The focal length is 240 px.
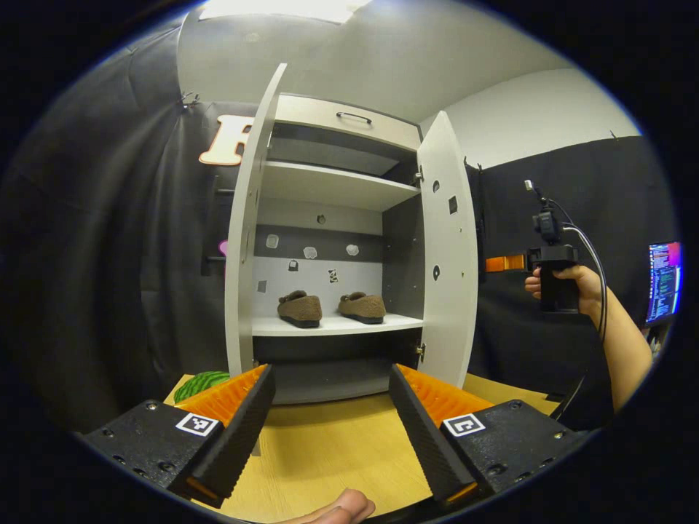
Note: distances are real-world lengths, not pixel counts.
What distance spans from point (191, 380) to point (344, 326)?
461 millimetres

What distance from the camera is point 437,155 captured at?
1.722ft

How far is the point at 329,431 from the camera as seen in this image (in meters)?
0.471

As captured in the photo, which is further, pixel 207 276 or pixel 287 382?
pixel 207 276

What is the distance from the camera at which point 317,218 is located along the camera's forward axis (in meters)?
0.782

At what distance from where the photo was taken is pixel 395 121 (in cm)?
63.2

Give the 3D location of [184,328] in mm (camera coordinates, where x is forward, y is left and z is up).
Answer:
(659, 595, -275)

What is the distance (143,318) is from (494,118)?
2.366 metres

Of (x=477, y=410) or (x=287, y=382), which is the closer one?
(x=477, y=410)

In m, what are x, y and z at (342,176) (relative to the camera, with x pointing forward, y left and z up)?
(0.586, 0.015, 0.260)

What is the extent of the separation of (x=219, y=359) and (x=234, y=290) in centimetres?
72.8

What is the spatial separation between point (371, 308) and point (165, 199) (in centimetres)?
83.3

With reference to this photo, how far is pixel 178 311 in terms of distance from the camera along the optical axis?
65.0 centimetres

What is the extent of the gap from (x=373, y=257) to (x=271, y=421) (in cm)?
71.4

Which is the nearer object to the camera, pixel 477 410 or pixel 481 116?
pixel 477 410

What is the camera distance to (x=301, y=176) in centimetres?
57.9

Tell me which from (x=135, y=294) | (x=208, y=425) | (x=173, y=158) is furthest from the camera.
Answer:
(x=173, y=158)

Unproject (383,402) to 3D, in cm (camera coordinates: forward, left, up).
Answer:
(65.9, -12.6, -54.2)

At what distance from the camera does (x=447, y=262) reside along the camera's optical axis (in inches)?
19.68

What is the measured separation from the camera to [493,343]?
3.157ft

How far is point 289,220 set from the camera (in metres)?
0.747

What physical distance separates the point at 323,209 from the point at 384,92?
5.432 ft

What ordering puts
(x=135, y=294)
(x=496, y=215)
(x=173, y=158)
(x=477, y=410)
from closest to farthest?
(x=477, y=410)
(x=135, y=294)
(x=173, y=158)
(x=496, y=215)
